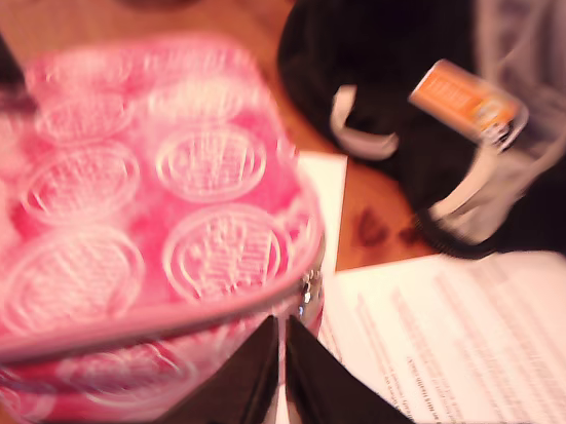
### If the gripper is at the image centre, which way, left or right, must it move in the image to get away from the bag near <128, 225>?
right

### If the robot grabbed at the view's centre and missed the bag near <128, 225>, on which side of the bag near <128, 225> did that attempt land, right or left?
right

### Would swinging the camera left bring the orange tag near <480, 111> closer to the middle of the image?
no

